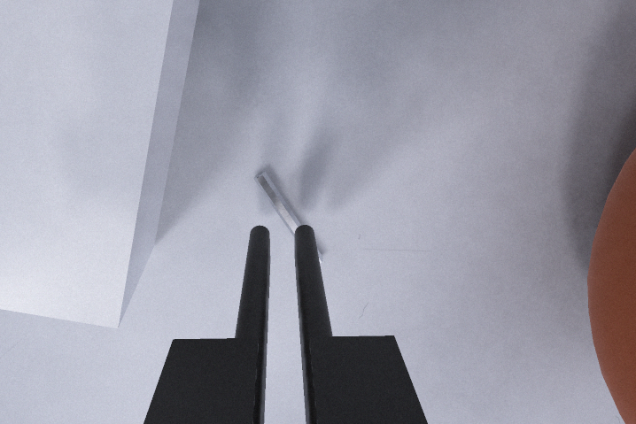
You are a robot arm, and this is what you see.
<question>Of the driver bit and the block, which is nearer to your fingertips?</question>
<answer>driver bit</answer>
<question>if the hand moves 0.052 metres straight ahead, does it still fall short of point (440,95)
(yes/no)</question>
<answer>No.</answer>
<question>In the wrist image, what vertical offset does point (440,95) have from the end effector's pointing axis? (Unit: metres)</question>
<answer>0.043 up</answer>
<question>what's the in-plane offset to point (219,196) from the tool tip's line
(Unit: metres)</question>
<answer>0.021 left; 0.011 up</answer>
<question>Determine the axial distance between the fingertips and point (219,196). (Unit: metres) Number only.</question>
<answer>0.016</answer>
